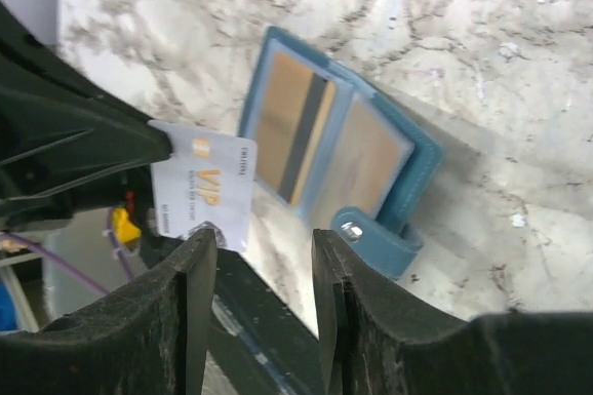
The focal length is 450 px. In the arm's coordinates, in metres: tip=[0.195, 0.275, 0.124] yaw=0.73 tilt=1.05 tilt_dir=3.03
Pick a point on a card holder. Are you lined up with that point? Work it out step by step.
Card holder: at (370, 226)
Where the gripper would land if lowered vertically: (404, 201)
Error right in the image ≈ -0.004 m
Error up in the image ≈ -0.009 m
Image right, in the arm's axes = (cos(yaw), sin(yaw)) = (cos(0.73), sin(0.73)) = (0.745, 0.667)
Image up, in the arm's axes = (-sin(yaw), cos(yaw)) = (-0.667, 0.745)
Move = error right × image right + error up × image up = -0.004 × (0.745, 0.667) + (-0.009) × (-0.667, 0.745) = (0.003, -0.009) m
New position = tip + move = (0.195, 0.275) + (0.003, -0.009) = (0.198, 0.266) m
Distance to move = √(0.003² + (-0.009)²) = 0.009 m
Lined up (within 0.02 m)? 0.009 < 0.02, so yes
